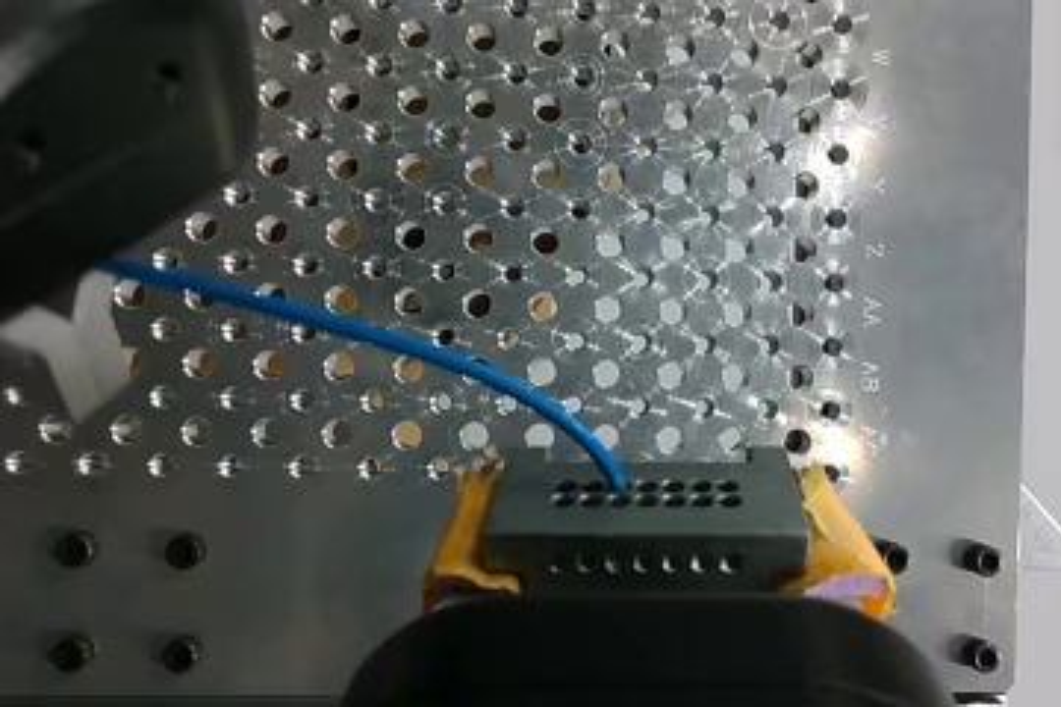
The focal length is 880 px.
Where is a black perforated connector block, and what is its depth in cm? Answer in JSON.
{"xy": [699, 531], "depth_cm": 10.6}
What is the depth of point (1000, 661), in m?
0.277
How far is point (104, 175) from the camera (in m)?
0.094
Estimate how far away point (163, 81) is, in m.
0.096
